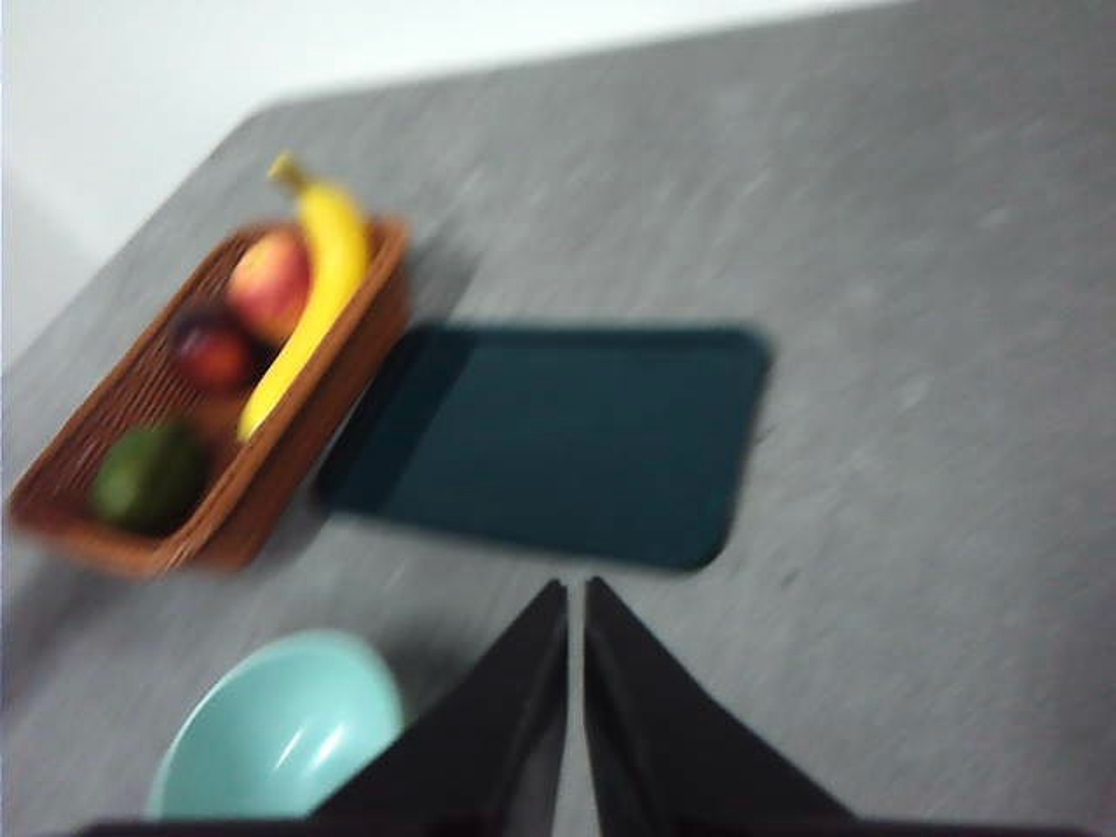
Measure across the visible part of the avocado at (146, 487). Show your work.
True size ≈ 7.8 cm
Endpoints: (127, 527), (180, 421)
Apparent size = √((180 − 127)² + (527 − 421)²) = 119 px
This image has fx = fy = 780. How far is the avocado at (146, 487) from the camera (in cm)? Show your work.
Depth = focal length × true size ÷ apparent size = 780 × 7.8 ÷ 119 = 51.1 cm
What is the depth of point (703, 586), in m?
0.371
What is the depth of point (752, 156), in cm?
55.5
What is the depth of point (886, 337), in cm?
42.0
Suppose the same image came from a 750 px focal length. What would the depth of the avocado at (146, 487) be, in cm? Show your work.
Depth = focal length × true size ÷ apparent size = 750 × 7.8 ÷ 119 = 49.2 cm
